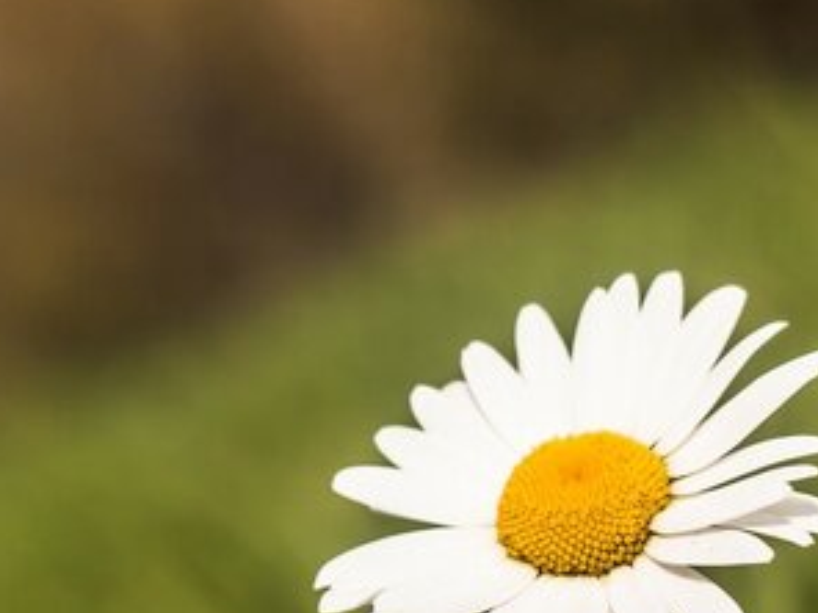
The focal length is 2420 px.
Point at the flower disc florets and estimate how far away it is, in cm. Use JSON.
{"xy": [581, 503], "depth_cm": 21.3}
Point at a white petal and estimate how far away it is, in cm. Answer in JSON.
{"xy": [747, 412], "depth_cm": 20.7}
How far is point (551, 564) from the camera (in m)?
0.214
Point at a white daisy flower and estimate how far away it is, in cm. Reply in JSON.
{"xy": [581, 490], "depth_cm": 21.4}
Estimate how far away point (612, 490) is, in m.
0.213
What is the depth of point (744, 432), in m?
0.206
